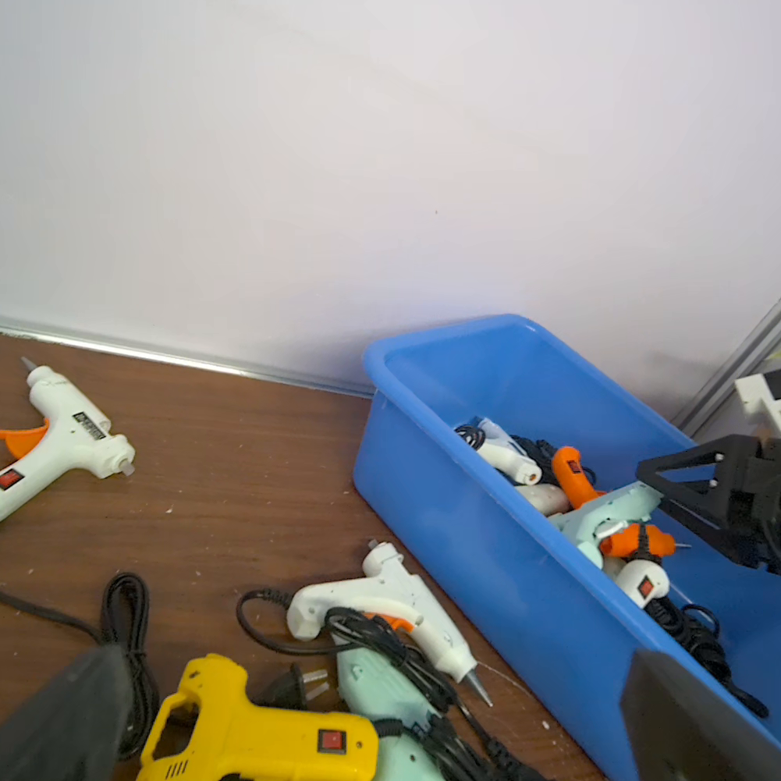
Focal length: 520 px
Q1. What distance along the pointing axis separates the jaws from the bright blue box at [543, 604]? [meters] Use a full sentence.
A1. In the gripper's forward direction, the gap from the tips to the bright blue box at [543, 604] measures 0.180 meters.

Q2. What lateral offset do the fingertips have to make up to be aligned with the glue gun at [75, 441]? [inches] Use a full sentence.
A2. Compared with the fingertips, the glue gun at [75, 441] sits off to the side by 8.1 inches left.

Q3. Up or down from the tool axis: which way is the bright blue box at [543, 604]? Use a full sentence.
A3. For pointing at the bright blue box at [543, 604], the required vertical shift in the tool frame is down.

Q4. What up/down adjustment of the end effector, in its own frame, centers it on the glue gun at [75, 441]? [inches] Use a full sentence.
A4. In the gripper's frame, the vertical correction needed to align with the glue gun at [75, 441] is 5.1 inches down.

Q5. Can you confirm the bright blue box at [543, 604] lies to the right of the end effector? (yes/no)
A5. Yes.

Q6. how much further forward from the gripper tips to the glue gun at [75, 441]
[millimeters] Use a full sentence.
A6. The remaining forward travel before the fingers are even with the glue gun at [75, 441] is 247 millimeters.

